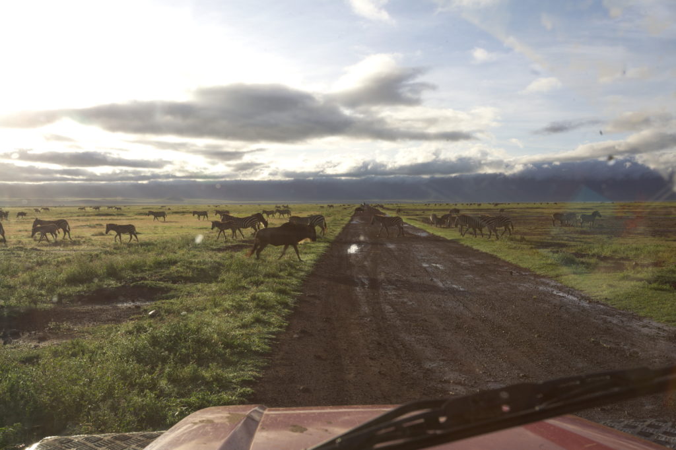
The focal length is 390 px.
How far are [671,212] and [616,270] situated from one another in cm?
8333

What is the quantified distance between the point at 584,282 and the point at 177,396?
1303cm

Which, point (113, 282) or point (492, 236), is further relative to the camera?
point (492, 236)

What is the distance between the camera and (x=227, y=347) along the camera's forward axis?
289 inches

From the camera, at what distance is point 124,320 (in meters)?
9.50

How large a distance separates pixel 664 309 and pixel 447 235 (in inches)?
898

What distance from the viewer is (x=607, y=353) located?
7012 mm

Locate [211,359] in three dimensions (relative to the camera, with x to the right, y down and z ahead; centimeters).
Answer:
(-219, 233, 683)

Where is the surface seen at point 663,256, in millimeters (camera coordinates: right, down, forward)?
(14976, 1444, 18141)

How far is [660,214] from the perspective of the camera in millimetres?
70438

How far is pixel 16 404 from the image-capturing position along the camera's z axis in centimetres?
470

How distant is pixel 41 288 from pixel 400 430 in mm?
14527

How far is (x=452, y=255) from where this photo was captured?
20781mm

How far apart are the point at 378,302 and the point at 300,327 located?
113 inches

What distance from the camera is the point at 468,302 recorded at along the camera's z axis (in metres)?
10.8

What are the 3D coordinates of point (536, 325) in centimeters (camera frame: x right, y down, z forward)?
(435, 221, 864)

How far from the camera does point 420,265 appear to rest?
1725 cm

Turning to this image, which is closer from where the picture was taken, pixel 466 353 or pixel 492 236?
pixel 466 353

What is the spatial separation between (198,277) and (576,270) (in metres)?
14.3

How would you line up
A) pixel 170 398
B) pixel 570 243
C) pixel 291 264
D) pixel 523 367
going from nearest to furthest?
pixel 170 398 < pixel 523 367 < pixel 291 264 < pixel 570 243

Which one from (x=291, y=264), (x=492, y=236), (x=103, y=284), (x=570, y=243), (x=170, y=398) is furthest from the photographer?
(x=492, y=236)

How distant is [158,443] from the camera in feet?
7.74

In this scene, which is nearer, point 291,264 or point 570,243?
point 291,264
